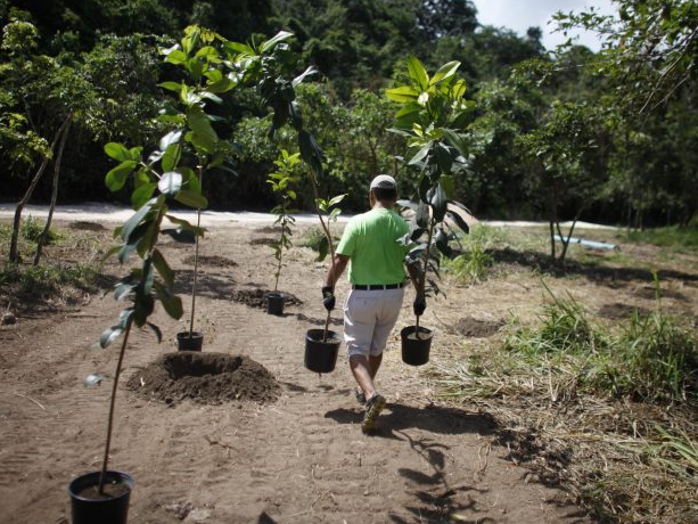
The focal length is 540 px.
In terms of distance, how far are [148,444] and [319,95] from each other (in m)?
8.68

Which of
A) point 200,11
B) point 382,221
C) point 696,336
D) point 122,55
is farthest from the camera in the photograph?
point 200,11

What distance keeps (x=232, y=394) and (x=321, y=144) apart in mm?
7874

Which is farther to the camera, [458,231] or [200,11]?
[200,11]

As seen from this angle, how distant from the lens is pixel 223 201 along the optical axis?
2044cm

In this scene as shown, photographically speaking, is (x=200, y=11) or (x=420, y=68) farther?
(x=200, y=11)

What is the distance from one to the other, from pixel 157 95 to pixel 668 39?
27.7 feet

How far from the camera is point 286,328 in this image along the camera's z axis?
595 centimetres

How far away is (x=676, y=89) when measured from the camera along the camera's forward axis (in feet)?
16.4

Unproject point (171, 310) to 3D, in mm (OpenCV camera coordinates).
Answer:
(-772, 210, 2389)

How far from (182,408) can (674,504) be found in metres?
3.04

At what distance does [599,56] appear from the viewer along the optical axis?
5.56 metres

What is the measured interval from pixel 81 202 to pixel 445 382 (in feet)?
50.7

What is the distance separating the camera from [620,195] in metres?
26.4

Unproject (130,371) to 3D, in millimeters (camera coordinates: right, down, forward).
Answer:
(-1688, 848, 4270)

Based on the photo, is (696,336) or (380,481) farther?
(696,336)

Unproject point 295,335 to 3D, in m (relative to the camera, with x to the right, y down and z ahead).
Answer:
(-0.56, 0.77, 5.74)

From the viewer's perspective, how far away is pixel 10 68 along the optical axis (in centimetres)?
628

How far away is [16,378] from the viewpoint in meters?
3.93

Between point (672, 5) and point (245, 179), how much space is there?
17.4 metres

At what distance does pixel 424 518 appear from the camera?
2.80 m

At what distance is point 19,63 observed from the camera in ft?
20.9

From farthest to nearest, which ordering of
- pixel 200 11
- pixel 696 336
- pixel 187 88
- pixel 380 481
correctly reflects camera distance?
pixel 200 11 > pixel 696 336 > pixel 380 481 > pixel 187 88
